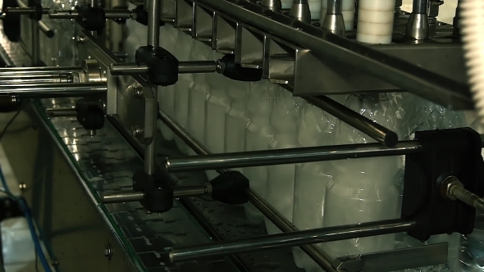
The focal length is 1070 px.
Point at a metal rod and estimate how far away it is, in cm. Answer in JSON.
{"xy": [288, 156], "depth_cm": 111.6}
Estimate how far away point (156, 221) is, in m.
1.489
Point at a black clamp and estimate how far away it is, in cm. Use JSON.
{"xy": [158, 65], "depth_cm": 128.0}
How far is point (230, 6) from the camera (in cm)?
117.2
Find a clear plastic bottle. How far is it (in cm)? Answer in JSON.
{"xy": [363, 183], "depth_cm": 126.0}
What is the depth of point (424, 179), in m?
1.117
